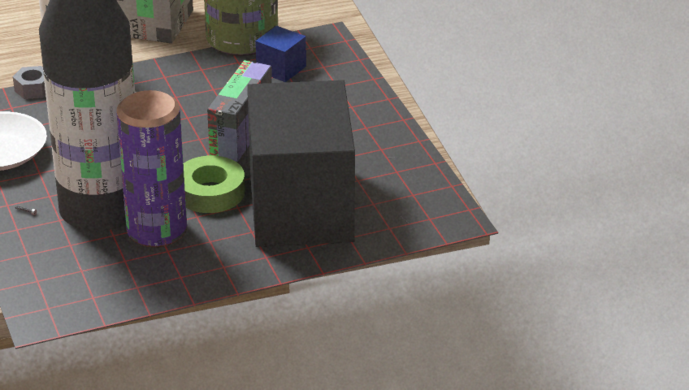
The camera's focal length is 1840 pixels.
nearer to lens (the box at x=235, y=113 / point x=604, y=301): box at x=235, y=113
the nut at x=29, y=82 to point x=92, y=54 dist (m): 0.29
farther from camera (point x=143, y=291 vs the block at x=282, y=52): block at x=282, y=52
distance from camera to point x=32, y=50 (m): 1.87
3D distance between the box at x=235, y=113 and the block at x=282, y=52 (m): 0.17
